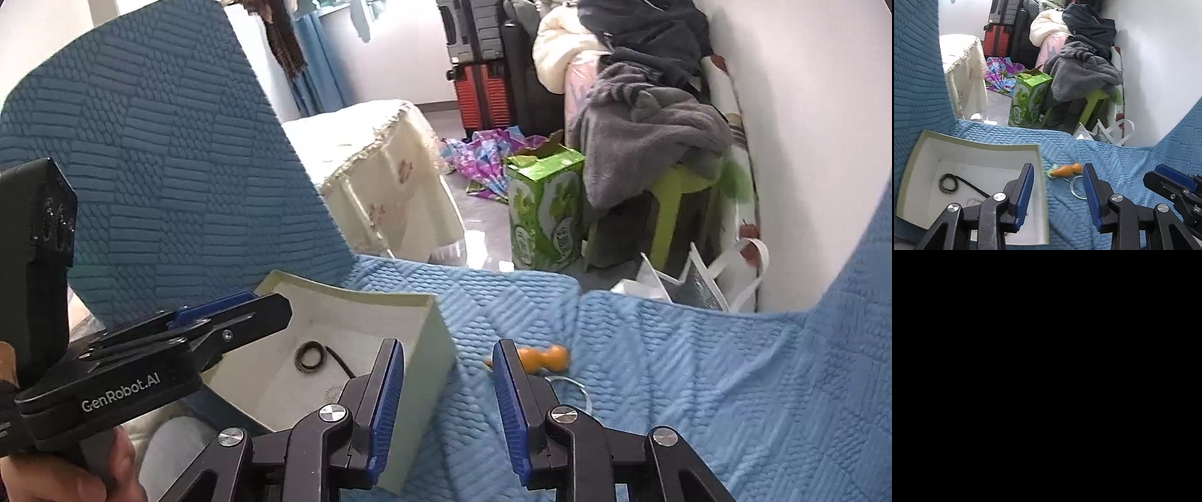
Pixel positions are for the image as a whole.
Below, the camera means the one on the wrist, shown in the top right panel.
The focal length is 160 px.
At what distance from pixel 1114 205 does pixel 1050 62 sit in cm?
89.5

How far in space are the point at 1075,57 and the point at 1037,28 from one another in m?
0.555

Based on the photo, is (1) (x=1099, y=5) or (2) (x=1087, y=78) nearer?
(2) (x=1087, y=78)

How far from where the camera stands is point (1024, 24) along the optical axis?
1179 millimetres

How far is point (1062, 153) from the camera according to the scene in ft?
1.396

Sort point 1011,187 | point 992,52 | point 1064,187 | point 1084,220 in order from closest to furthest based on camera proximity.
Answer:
1. point 1011,187
2. point 1084,220
3. point 1064,187
4. point 992,52

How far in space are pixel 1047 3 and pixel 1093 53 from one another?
729 millimetres

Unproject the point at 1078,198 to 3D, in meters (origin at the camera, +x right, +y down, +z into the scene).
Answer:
(0.069, 0.174, 0.339)

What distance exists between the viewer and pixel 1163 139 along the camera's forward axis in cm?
50.2

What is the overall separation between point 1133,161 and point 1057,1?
4.237 feet

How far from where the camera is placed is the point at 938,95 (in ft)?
0.957

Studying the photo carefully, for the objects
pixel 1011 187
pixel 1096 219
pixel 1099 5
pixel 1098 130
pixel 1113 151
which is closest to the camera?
pixel 1096 219

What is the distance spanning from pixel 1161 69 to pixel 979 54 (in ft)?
2.874

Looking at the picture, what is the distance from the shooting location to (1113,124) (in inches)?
28.99

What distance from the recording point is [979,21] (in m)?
1.619

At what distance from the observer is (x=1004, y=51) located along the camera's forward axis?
1.400 metres

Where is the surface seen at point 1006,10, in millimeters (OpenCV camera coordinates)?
(-390, -1016, 1110)

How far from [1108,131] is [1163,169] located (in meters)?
0.634

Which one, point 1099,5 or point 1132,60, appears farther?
point 1099,5

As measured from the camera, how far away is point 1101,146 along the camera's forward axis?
486 mm

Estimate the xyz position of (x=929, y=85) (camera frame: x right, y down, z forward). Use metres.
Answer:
(-0.242, -0.080, 0.247)

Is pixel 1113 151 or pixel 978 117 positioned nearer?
pixel 1113 151

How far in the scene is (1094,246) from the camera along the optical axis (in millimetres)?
260
